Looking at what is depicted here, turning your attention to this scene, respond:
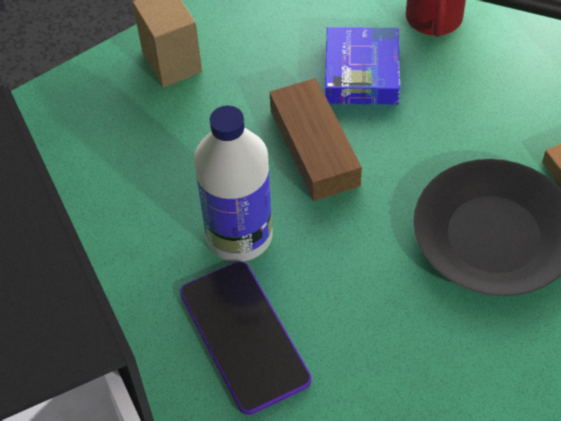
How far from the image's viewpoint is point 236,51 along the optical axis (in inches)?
49.10

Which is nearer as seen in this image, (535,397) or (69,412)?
(69,412)

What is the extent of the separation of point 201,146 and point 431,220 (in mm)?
253

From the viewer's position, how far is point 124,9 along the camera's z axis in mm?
2484

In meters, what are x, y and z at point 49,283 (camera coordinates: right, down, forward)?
(-0.131, 0.041, 0.620)

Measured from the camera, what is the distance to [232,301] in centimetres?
105.3

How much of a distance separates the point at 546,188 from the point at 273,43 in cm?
35.5

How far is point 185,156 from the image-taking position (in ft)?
3.82

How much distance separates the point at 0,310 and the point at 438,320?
53.3cm

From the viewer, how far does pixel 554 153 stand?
1.12 metres

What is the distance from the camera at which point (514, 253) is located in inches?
42.48

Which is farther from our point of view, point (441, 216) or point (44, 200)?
point (441, 216)

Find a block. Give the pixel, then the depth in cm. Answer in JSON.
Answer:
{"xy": [315, 139], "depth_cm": 113.0}

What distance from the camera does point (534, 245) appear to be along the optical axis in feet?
3.56

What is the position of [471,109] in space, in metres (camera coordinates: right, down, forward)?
(0.207, -0.110, 1.189)

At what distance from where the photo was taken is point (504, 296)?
1033mm

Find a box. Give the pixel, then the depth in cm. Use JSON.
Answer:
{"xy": [168, 39], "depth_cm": 116.5}

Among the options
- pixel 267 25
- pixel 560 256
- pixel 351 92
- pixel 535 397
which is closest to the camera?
pixel 535 397

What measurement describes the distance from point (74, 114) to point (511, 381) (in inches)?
21.47
